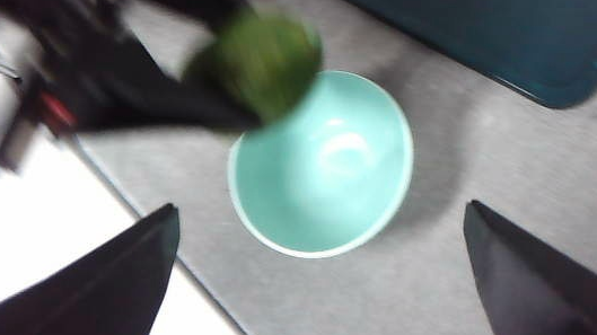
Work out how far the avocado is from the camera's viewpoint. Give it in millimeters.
about 219 mm
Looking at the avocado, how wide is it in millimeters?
about 47 mm
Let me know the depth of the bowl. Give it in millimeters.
about 373 mm
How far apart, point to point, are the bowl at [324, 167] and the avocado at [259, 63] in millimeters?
about 170 mm
